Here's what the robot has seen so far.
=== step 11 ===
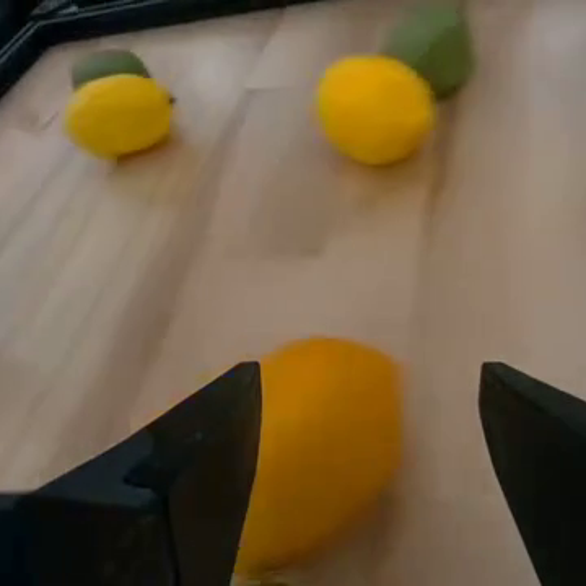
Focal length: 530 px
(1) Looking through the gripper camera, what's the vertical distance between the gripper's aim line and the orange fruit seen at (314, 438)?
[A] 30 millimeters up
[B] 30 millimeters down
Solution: [B] 30 millimeters down
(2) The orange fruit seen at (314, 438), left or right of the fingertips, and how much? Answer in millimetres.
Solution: 14 millimeters to the left
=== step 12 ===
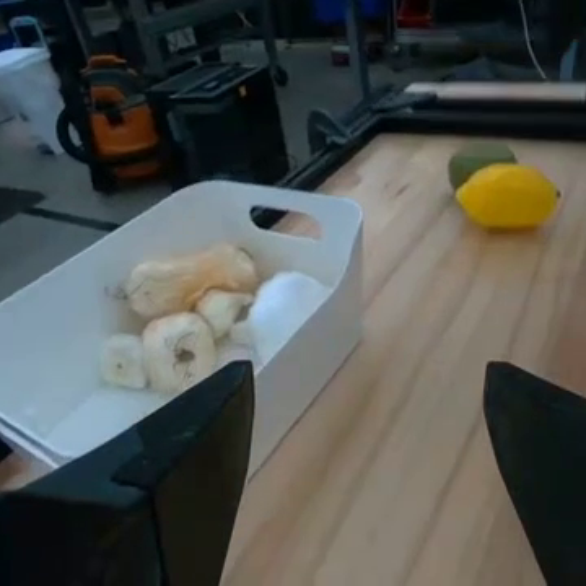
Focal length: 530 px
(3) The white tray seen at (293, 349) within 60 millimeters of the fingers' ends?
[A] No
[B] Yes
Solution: [A] No
